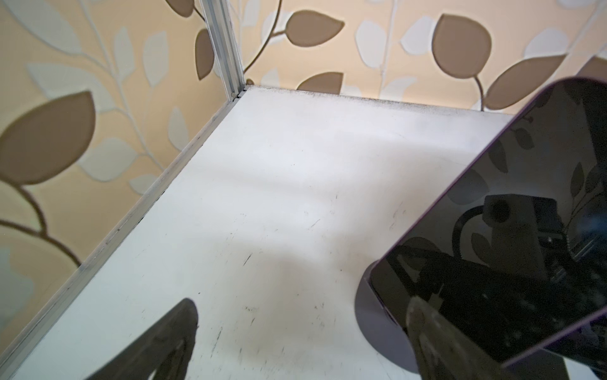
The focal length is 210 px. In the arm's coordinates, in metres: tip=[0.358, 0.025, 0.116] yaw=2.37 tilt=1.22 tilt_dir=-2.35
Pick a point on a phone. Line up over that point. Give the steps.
Phone: pixel (502, 254)
Going straight down, the gripper lands at: (302, 349)
Error right in the image ≈ 0.099 m
Error up in the image ≈ 0.021 m
Image right, in the arm's axes = (cos(yaw), sin(yaw)) = (cos(2.37), sin(2.37)) = (-0.717, 0.697)
Image up, in the arm's axes = (-sin(yaw), cos(yaw)) = (-0.697, -0.717)
Move = error right × image right + error up × image up = 0.099 × (-0.717, 0.697) + 0.021 × (-0.697, -0.717) = (-0.086, 0.054) m
Target = tip + move = (0.358, 0.025) + (-0.086, 0.054) = (0.272, 0.079) m
Length of the move = √((-0.086)² + 0.054²) = 0.102 m
Already lined up (within 0.02 m)? 0.102 ≥ 0.02, so no
